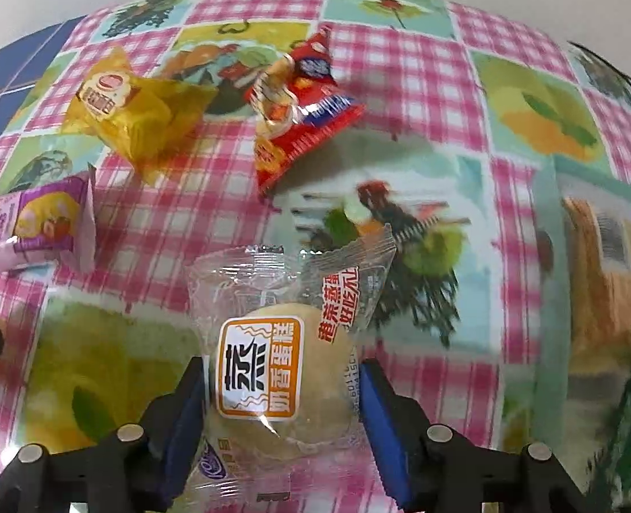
i need the depth for pixel (x=0, y=412)
I need it in centimetres. A rough figure will do.

The camera is separated from pixel (x=0, y=412) by 13 cm.

How far away from the viewer does pixel (x=434, y=288) sit? I need it in centimetres. A rough figure will do.

The camera sees pixel (x=434, y=288) at a depth of 17 cm.

Estimate how far from the lens the round cake is. I need it in centimetres. A rough figure will do. Not visible? Then just say null.

From the viewpoint of this photo, the round cake is 10 cm away.

